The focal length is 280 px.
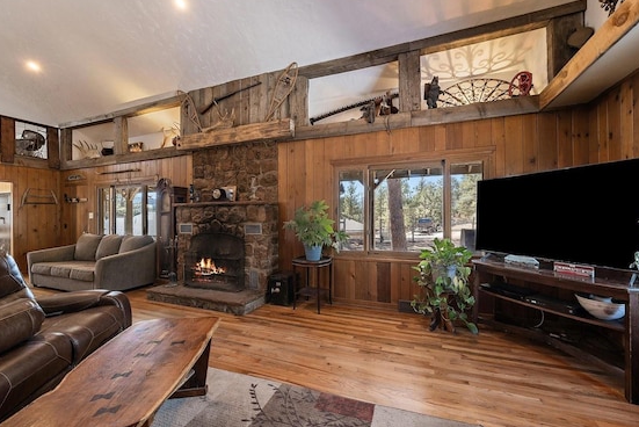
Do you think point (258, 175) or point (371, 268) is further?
point (258, 175)

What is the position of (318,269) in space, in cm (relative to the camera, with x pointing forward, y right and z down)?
(352, 0, 72)

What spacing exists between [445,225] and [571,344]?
5.10 feet

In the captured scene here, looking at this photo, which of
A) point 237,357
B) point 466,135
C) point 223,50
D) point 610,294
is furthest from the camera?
point 223,50

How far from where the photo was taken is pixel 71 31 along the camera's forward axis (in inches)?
162

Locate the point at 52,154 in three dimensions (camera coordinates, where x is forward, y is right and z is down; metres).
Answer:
(6.71, -5.99, -1.32)

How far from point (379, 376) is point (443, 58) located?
399 cm

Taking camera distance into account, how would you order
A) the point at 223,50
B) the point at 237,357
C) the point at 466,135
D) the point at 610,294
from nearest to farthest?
the point at 610,294 < the point at 237,357 < the point at 466,135 < the point at 223,50

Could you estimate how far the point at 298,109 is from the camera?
4027 millimetres

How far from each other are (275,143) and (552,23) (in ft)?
11.7

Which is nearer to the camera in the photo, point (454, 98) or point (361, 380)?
point (361, 380)

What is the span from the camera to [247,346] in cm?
266

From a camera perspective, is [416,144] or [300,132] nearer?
[416,144]

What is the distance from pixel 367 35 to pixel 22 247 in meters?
7.98

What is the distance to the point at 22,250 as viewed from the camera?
630 centimetres

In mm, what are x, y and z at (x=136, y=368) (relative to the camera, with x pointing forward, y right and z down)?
(1434, -894, 764)

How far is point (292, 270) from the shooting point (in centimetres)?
409

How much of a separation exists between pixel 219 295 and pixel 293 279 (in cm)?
103

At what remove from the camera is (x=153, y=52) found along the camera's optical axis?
13.4 feet

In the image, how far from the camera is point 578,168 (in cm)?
213

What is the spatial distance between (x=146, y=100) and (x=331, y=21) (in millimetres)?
3780

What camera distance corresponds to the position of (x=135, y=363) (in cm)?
148

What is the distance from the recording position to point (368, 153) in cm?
362
